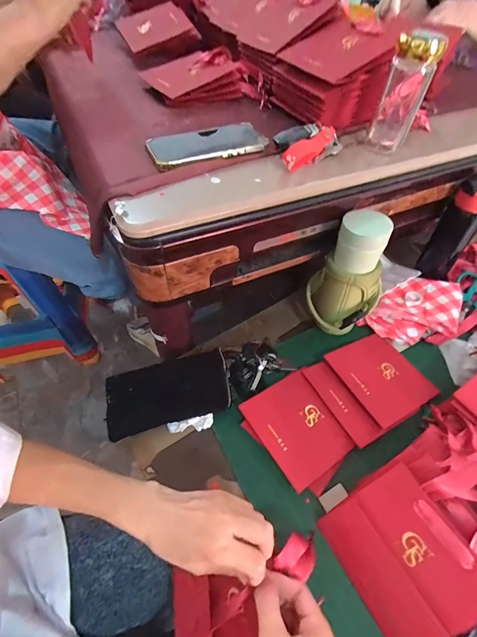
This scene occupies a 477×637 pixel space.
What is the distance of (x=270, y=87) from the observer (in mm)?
544

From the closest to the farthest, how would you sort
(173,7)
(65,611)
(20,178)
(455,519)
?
(455,519), (65,611), (20,178), (173,7)

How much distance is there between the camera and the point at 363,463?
1.489 feet

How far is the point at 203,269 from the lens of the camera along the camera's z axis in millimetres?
416

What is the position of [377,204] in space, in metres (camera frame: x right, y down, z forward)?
(0.216, -0.177, 0.481)

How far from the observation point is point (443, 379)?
52.7cm

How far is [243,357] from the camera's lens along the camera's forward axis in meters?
0.54

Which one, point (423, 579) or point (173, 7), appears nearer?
point (423, 579)

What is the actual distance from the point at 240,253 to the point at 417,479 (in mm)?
345

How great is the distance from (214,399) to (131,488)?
0.596ft

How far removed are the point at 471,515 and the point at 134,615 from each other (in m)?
0.45

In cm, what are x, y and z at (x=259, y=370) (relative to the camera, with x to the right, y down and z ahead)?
(3.5, 8.7, 51.7)

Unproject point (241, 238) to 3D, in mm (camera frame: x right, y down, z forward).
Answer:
(4, -104, 404)

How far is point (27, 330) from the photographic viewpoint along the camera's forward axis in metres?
0.91

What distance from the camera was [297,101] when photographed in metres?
0.47

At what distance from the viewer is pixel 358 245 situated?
0.44m

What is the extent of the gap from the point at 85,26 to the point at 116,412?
932 millimetres

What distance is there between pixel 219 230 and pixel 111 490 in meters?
0.31

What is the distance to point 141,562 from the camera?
1.424ft

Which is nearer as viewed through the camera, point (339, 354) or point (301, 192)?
point (301, 192)

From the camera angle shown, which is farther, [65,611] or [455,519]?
[65,611]

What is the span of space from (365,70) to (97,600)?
82.5 centimetres

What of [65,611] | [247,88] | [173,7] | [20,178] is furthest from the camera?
[173,7]
